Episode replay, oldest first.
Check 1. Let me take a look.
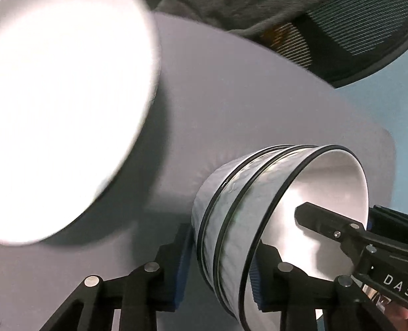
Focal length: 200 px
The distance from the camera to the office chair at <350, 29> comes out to one hundred eighty-four millimetres.
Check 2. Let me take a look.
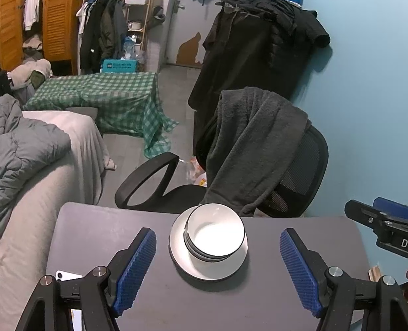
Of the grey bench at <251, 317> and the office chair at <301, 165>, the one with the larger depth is the office chair.
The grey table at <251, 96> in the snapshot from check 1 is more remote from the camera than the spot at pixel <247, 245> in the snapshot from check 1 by ninety-seven millimetres.
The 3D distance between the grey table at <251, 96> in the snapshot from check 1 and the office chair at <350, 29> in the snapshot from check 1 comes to two hundred fourteen millimetres.
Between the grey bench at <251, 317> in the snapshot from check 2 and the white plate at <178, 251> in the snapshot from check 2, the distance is two hundred fifteen millimetres.
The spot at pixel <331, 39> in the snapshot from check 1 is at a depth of two hundred twenty millimetres.
